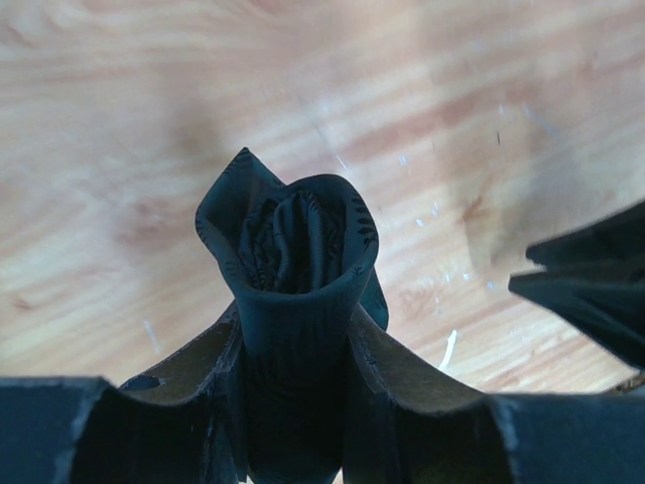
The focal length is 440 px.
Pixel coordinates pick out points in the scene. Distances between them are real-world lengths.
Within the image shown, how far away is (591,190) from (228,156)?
24.5 centimetres

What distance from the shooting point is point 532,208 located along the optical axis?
29.3 cm

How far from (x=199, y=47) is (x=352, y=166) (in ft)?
0.327

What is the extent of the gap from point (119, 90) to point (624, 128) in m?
0.311

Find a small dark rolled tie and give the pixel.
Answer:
[300, 252]

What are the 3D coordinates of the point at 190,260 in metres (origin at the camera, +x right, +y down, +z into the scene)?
(-0.072, 0.010, 0.233)

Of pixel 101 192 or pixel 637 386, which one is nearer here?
pixel 101 192

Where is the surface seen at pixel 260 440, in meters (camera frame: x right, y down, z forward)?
(-0.015, 0.049, 0.106)

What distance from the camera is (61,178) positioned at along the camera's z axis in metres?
0.203

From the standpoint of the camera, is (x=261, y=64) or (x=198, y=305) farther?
(x=198, y=305)

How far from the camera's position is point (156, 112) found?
20.8 centimetres

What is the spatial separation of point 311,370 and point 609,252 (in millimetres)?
219

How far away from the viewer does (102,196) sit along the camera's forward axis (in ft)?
0.691

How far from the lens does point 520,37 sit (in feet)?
0.837

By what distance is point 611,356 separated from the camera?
1.184 ft

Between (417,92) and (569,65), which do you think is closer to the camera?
(417,92)

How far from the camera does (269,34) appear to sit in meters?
0.213

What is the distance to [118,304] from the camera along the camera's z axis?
22.8 cm
